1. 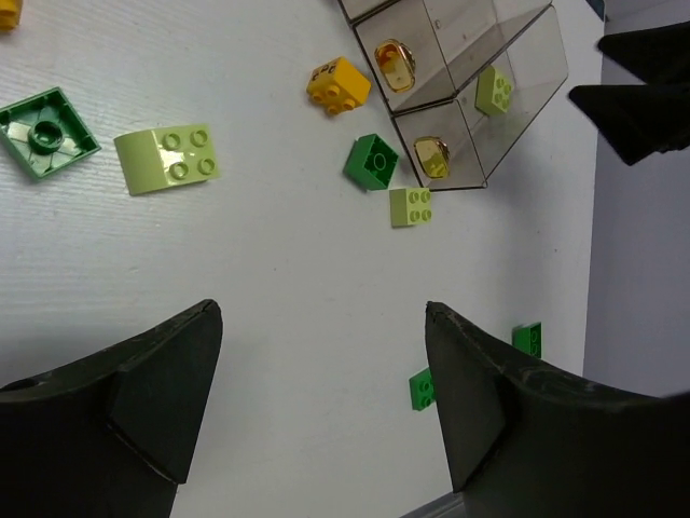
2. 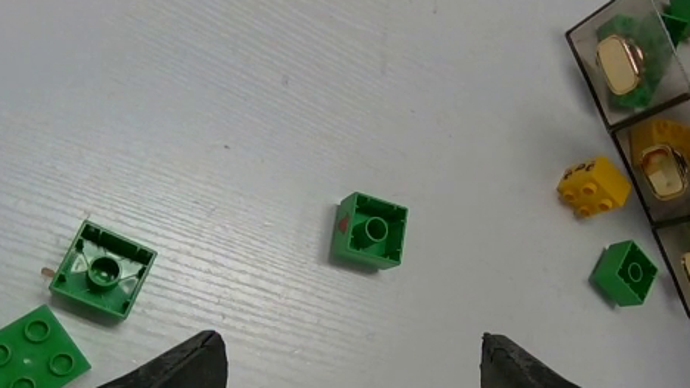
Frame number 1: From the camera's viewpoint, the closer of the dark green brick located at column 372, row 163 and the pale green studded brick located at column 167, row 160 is the pale green studded brick.
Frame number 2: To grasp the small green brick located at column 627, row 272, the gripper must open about 4.0 cm.
